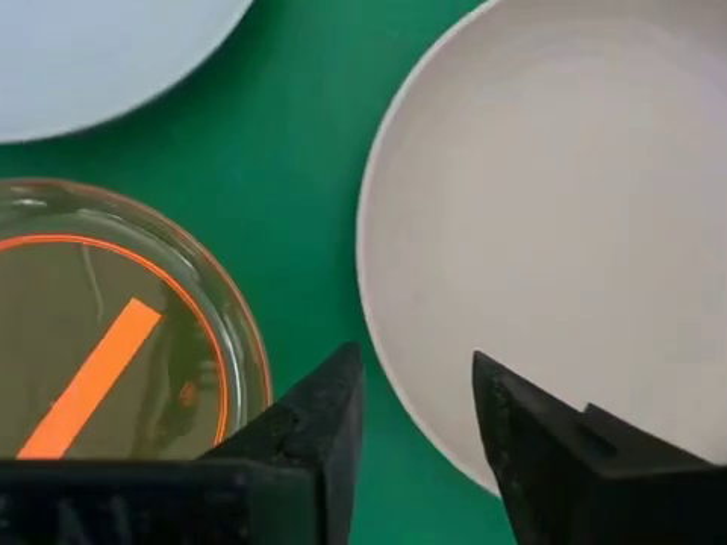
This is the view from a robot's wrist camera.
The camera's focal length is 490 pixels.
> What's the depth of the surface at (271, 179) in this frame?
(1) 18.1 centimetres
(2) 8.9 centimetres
1
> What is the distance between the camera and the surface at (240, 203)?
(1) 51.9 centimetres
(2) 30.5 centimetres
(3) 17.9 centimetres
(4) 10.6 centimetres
3
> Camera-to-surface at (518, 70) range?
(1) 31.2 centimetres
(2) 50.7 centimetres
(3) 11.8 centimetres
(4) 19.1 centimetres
4
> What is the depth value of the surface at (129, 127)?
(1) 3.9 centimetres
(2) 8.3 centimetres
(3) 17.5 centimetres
3
